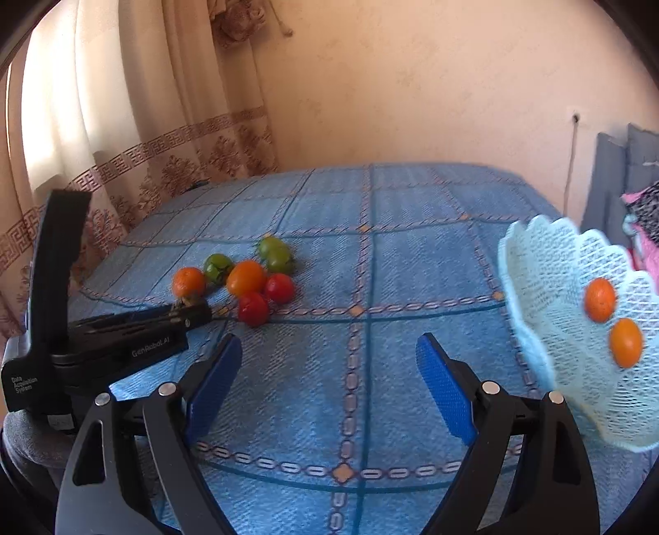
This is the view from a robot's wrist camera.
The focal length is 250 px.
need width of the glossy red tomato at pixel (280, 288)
about 2.7 centimeters

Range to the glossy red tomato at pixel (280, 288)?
about 22.0 centimeters

